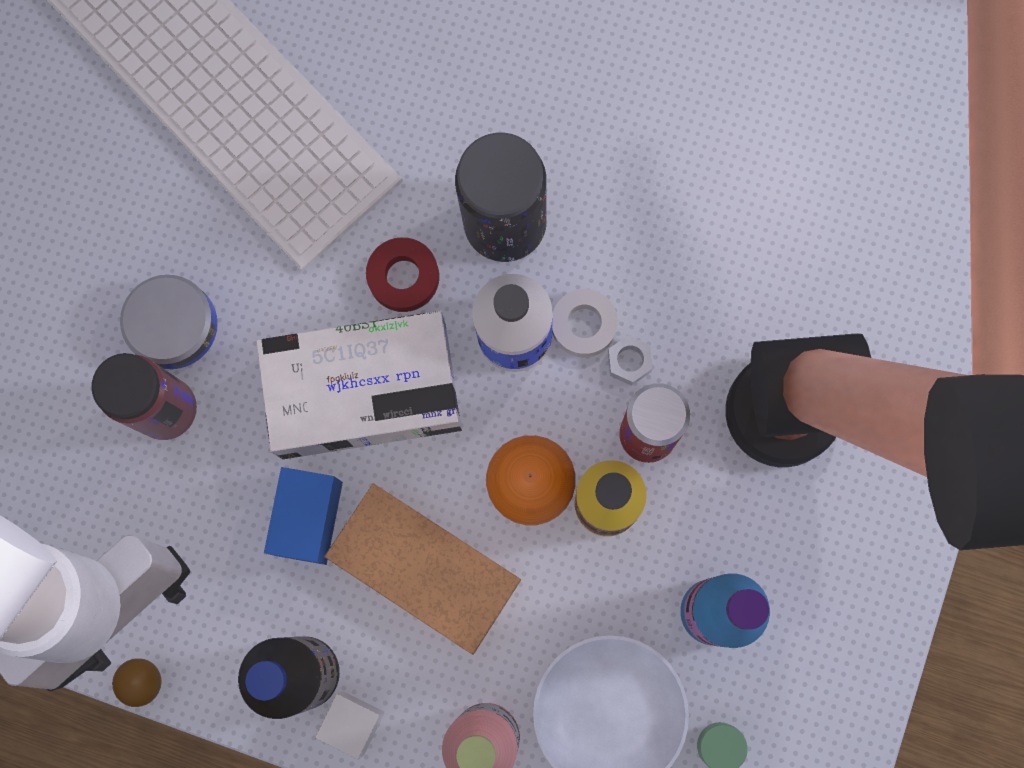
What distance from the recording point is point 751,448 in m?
1.277

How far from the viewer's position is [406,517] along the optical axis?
127.4 centimetres

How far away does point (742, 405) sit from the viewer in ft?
4.206

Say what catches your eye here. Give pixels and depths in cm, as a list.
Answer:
- keyboard (241, 115): 135.9 cm
- block (303, 515): 125.4 cm

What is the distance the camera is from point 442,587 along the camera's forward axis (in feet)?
4.143

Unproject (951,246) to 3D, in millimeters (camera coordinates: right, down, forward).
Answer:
(415, -130, 1338)

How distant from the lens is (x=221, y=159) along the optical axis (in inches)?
53.22

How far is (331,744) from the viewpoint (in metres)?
1.233

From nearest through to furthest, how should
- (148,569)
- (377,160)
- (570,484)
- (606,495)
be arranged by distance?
(148,569)
(606,495)
(570,484)
(377,160)

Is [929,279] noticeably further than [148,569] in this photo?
Yes

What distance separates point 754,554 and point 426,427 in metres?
0.322

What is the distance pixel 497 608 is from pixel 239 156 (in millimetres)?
495

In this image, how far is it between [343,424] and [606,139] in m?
0.377

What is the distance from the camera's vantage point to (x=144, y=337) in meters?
1.306

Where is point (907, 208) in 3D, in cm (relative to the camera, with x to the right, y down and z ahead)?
(37.6, -16.7, 134.5)

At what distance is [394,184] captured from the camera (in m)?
1.348

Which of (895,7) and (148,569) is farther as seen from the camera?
(895,7)

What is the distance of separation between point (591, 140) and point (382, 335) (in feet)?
0.939
